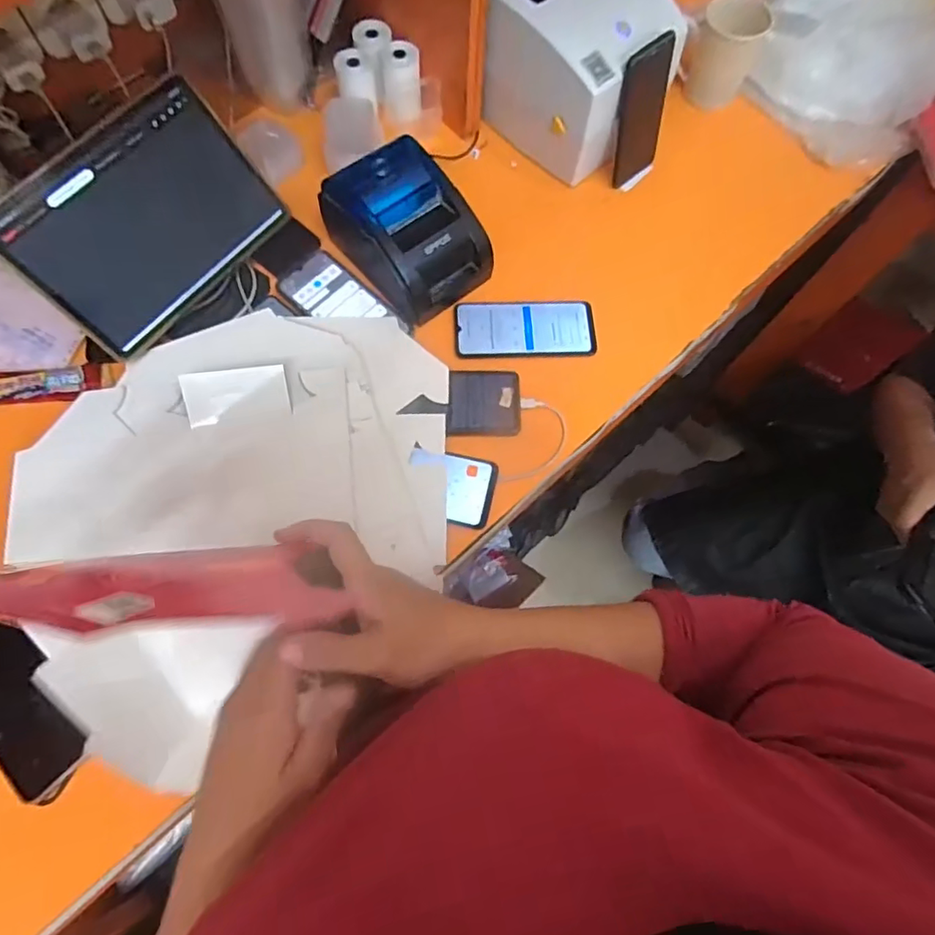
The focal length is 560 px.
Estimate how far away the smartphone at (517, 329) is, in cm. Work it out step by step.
Edge pixels: (455, 331), (594, 328)
Actual span across the view ≈ 16.6 cm
Span in the image = sqrt((594 - 455)^2 + (331 - 328)^2) = 139 px
Distance = focal length * actual span / span in the image = 560 * 16.6 / 139 = 66.9 cm
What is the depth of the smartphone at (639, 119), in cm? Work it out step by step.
Edge pixels: (654, 39), (627, 188)
Actual span across the view ≈ 18.8 cm
Span in the image = sqrt((654 - 627)^2 + (188 - 39)^2) = 151 px
Distance = focal length * actual span / span in the image = 560 * 18.8 / 151 = 69.7 cm
